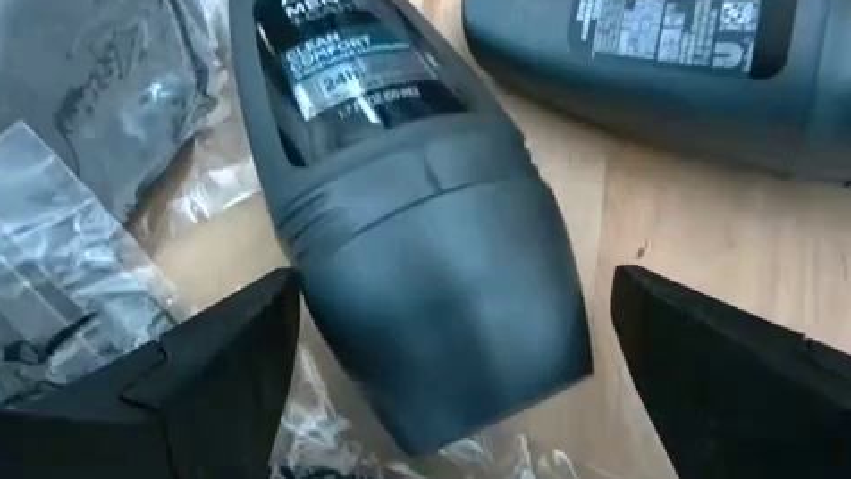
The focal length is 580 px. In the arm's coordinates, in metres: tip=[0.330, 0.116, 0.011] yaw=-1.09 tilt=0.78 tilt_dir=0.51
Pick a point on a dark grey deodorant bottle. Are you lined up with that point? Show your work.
Dark grey deodorant bottle: at (404, 277)
Spot straight below the gripper: (453, 288)
Gap right in the image ≈ -0.009 m
Gap up in the image ≈ -0.004 m
Image right, in the arm's axes = (cos(yaw), sin(yaw)) = (cos(-1.09), sin(-1.09)) = (0.462, -0.887)
Image up, in the arm's axes = (-sin(yaw), cos(yaw)) = (0.887, 0.462)
Move = gap right × image right + gap up × image up = -0.009 × (0.462, -0.887) + (-0.004) × (0.887, 0.462) = (-0.008, 0.006) m
Goal = tip + move = (0.330, 0.116) + (-0.008, 0.006) = (0.322, 0.122) m
Distance to move = √((-0.008)² + 0.006²) = 0.010 m
Lined up (within 0.02 m)? 0.010 < 0.02, so yes
